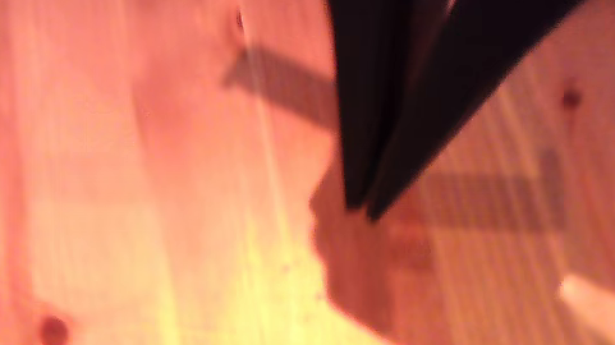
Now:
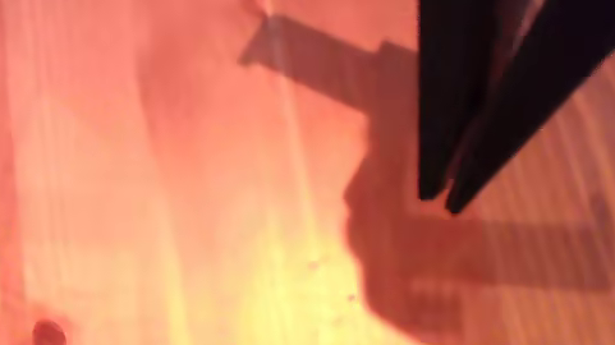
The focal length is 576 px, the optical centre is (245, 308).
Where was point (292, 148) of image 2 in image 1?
[267, 165]
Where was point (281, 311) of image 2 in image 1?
[258, 307]
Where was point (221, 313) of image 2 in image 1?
[206, 310]
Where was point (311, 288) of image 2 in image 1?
[283, 287]
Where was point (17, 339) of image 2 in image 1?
[25, 333]
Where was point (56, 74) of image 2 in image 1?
[60, 99]
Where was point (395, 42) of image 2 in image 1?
hidden
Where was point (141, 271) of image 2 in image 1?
[135, 273]
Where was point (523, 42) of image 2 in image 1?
moved
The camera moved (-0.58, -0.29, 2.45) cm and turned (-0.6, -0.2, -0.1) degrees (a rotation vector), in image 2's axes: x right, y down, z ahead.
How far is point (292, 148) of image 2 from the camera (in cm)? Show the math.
Same point in image 1: (267, 165)
Lens distortion: small
Corrected for the turn = (267, 165) rotated by (0.6, 0.2, 0.1) degrees = (269, 159)
Shift in x = 269 - 292 = -23 px
Pixels from centre = 269 - 245 = 24 px
Depth = (focal length * move right - pixels from centre * move ahead) / shift = (576 * (-0.58) - 24 * 2.45) / (-23) = (-334.08 - 58.8) / (-23) = -392.88 / (-23) = 17.1 cm
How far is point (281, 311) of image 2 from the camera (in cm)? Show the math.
Same point in image 1: (258, 307)
Lens distortion: small
Corrected for the turn = (258, 307) rotated by (0.6, 0.2, 0.1) degrees = (260, 301)
Shift in x = 260 - 281 = -21 px
Pixels from centre = 260 - 245 = 15 px
Depth = (focal length * move right - pixels from centre * move ahead) / shift = (576 * (-0.58) - 15 * 2.45) / (-21) = (-334.08 - 36.75) / (-21) = -370.83 / (-21) = 17.7 cm
